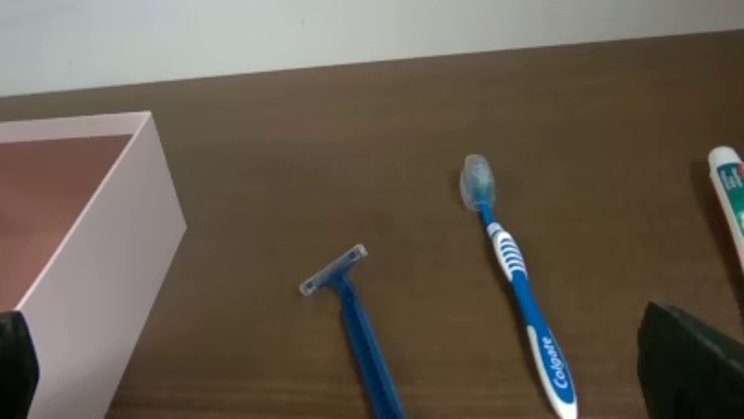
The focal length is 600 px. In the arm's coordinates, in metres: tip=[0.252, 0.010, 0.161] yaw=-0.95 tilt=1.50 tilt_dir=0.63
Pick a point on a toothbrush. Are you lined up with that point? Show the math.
Toothbrush: at (478, 188)
Spot straight below the gripper: below the image
Gap right in the image ≈ 0.082 m
Gap up in the image ≈ 0.252 m
Image right, in the arm's axes = (cos(yaw), sin(yaw)) = (cos(-0.95), sin(-0.95)) = (0.582, -0.813)
Image up, in the arm's axes = (-sin(yaw), cos(yaw)) = (0.813, 0.582)
Move = gap right × image right + gap up × image up = 0.082 × (0.582, -0.813) + 0.252 × (0.813, 0.582) = (0.253, 0.080) m
Goal = tip + move = (0.252, 0.010) + (0.253, 0.080) = (0.505, 0.090) m
Length of the move = √(0.253² + 0.080²) = 0.265 m
Lined up (within 0.02 m)? 0.265 ≥ 0.02, so no
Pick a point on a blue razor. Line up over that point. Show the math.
Blue razor: at (331, 276)
Spot straight below the gripper: below the image
Gap right in the image ≈ -0.015 m
Gap up in the image ≈ 0.196 m
Image right, in the arm's axes = (cos(yaw), sin(yaw)) = (cos(-0.95), sin(-0.95)) = (0.582, -0.813)
Image up, in the arm's axes = (-sin(yaw), cos(yaw)) = (0.813, 0.582)
Move = gap right × image right + gap up × image up = -0.015 × (0.582, -0.813) + 0.196 × (0.813, 0.582) = (0.151, 0.126) m
Goal = tip + move = (0.252, 0.010) + (0.151, 0.126) = (0.403, 0.136) m
Length of the move = √(0.151² + 0.126²) = 0.197 m
Already lined up (within 0.02 m)? 0.197 ≥ 0.02, so no
